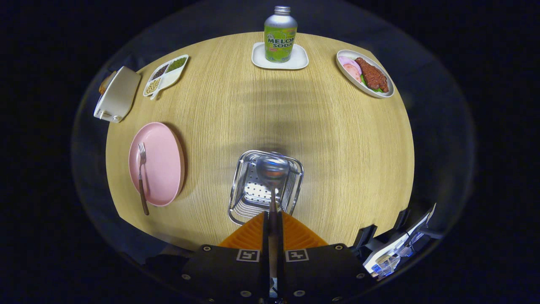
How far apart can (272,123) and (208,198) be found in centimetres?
21.4

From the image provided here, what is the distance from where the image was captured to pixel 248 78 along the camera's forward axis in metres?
0.254

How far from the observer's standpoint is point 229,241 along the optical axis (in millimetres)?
79

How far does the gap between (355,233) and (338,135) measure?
29.0 cm

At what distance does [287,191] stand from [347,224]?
0.188m

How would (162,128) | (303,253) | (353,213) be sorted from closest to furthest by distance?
(303,253) → (162,128) → (353,213)

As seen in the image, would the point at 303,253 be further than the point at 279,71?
No

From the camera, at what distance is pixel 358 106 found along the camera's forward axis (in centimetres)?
25.1

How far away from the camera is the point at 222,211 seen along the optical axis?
25.0 cm

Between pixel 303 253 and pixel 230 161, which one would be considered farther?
pixel 230 161

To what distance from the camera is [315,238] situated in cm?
8.3

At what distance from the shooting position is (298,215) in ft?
0.837

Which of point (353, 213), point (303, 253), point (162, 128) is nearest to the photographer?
point (303, 253)

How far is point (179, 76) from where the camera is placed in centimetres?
23.9

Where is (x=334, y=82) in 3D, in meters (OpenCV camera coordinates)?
(0.140, -0.197, 0.250)

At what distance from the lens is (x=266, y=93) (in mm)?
254

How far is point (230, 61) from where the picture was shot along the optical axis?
25.5 cm

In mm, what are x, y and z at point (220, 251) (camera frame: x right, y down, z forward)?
(-32, 65, 59)

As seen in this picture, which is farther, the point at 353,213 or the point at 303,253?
the point at 353,213

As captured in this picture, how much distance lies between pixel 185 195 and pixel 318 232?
1.013 ft

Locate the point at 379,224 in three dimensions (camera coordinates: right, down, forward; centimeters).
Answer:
(30.0, 21.8, 26.0)

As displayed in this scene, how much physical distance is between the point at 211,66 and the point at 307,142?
0.327 meters

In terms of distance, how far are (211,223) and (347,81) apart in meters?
0.490
